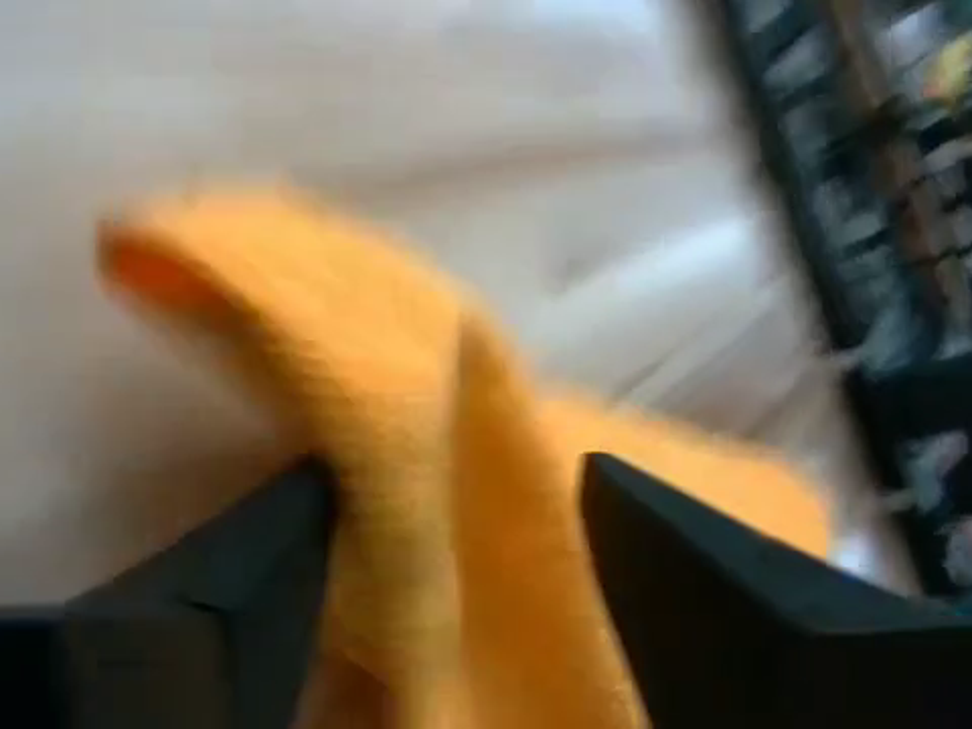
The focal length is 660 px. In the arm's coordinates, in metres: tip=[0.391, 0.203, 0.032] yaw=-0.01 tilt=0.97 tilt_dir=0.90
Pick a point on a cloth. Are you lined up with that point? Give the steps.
Cloth: pixel (387, 345)
Spot straight below the gripper: (443, 489)
Gap right in the picture ≈ -0.012 m
Gap up in the picture ≈ 0.023 m
Picture right, in the arm's axes = (cos(yaw), sin(yaw)) = (cos(-0.01), sin(-0.01)) = (1.000, -0.010)
Picture up, in the arm's axes = (-sin(yaw), cos(yaw)) = (0.010, 1.000)
Move = gap right × picture right + gap up × picture up = -0.012 × (1.000, -0.010) + 0.023 × (0.010, 1.000) = (-0.012, 0.023) m
Target = tip + move = (0.391, 0.203) + (-0.012, 0.023) = (0.379, 0.226) m
Length of the move = √((-0.012)² + 0.023²) = 0.026 m
Lined up (within 0.02 m)? 0.026 ≥ 0.02, so no
